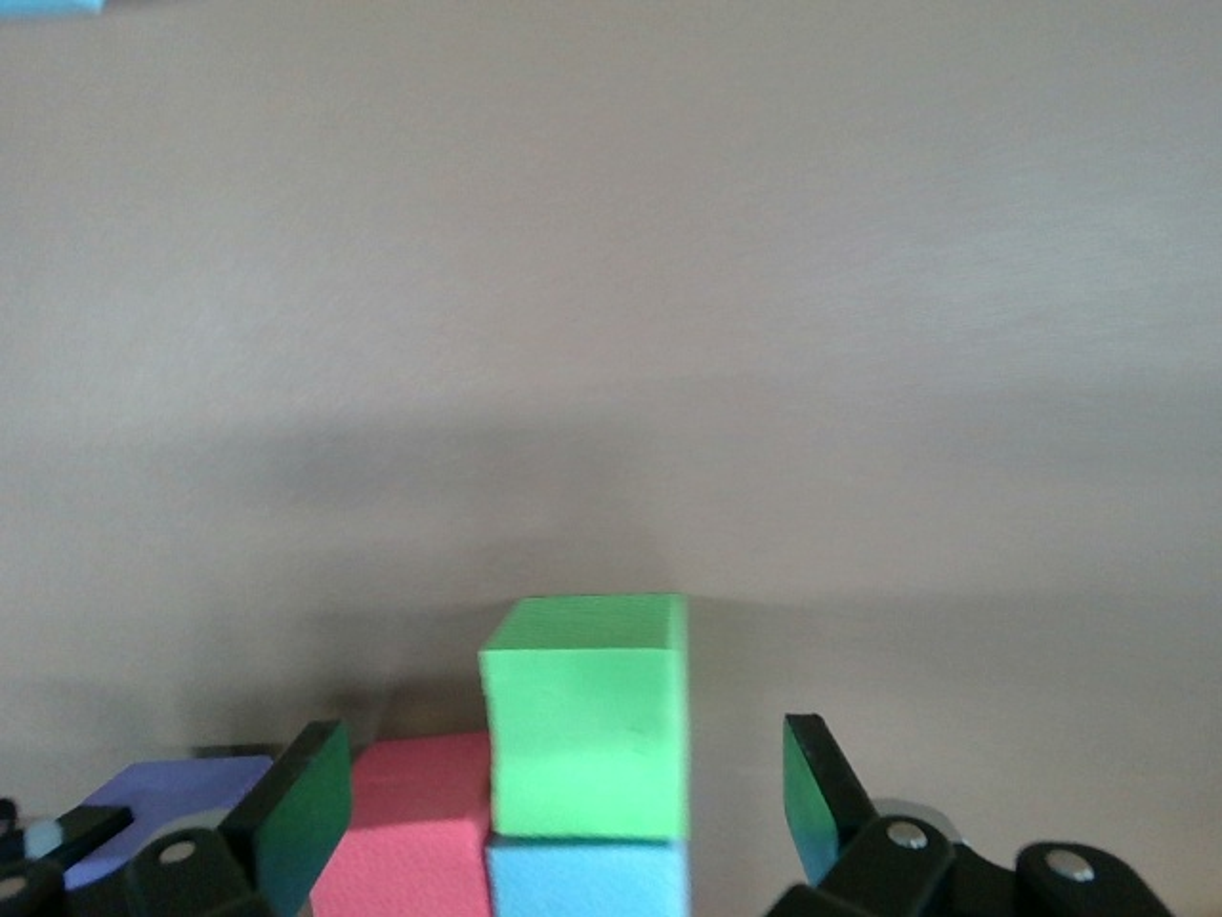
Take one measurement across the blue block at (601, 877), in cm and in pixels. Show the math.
Real span: about 6.1 cm
Edge pixels: (489, 877), (686, 877)
Span in pixels = 686 - 489 = 197 px
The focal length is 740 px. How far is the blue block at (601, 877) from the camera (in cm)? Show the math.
Distance from the camera = focal length * real span / span in pixels = 740 * 6.1 / 197 = 22.9 cm
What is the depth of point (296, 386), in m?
0.280
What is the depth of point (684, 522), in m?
0.269
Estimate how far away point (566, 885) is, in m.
0.227
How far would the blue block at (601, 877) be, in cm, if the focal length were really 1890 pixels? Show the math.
Distance from the camera = focal length * real span / span in pixels = 1890 * 6.1 / 197 = 58.5 cm
